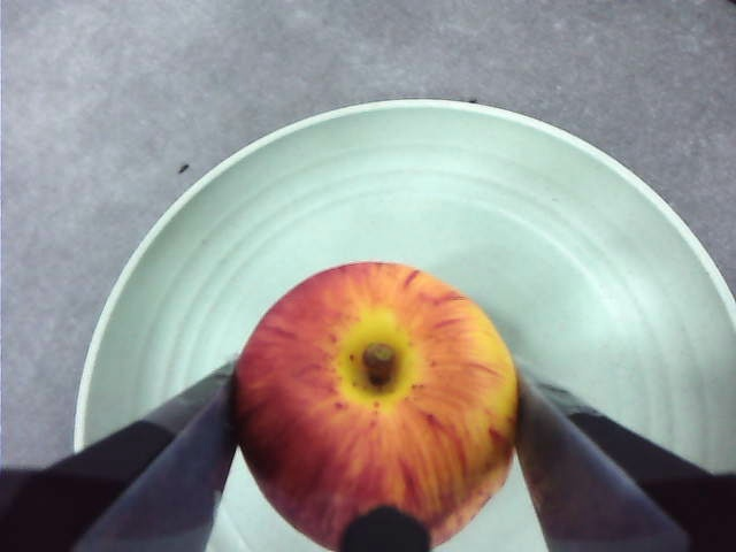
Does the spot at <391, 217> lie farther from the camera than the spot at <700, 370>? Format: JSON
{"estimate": true}

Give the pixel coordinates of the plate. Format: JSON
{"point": [461, 208]}

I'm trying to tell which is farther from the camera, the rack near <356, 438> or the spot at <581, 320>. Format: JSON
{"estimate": null}

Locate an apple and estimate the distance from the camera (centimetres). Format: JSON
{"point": [375, 424], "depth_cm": 10}

